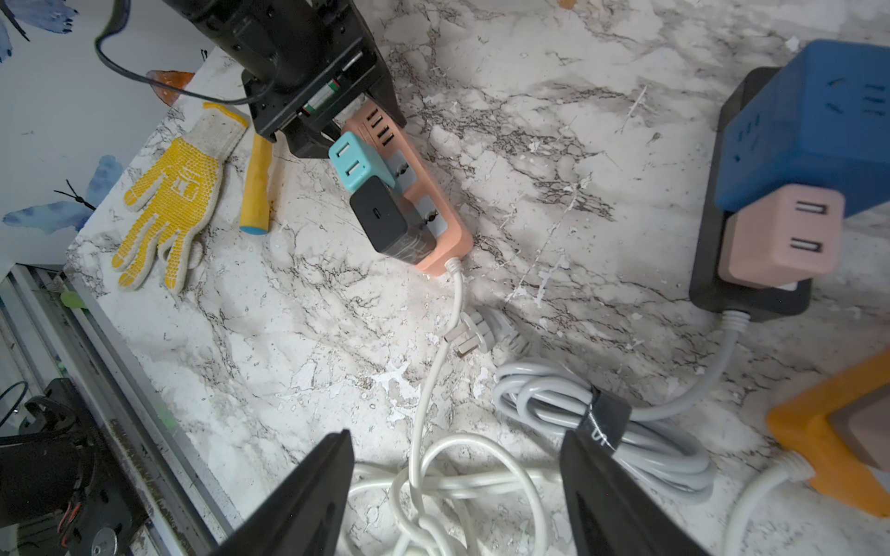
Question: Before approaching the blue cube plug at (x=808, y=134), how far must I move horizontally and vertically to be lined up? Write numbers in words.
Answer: right seven inches; up three inches

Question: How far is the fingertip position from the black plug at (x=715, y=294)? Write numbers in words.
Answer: eight inches

